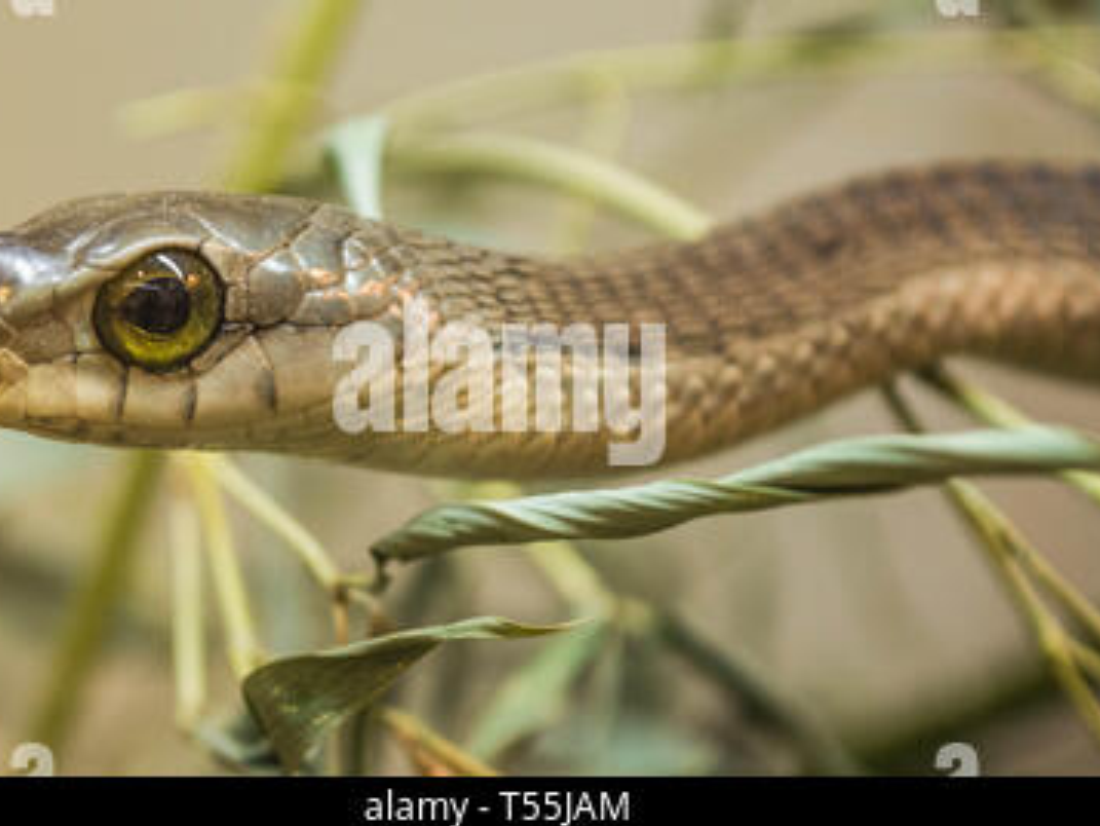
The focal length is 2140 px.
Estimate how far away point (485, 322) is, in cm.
17.2
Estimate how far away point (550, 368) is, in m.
0.174
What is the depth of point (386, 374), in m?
0.167
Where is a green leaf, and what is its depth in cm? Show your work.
Pixel: (352, 679)
Edges: (254, 716), (571, 624)
Size in the image = √((571 − 254)² + (716 − 624)²) = 330 px
Actual size ≈ 2.3 cm
Depth = focal length × actual size / size in the image = 2140 × 2.3 / 330 = 14.9 cm
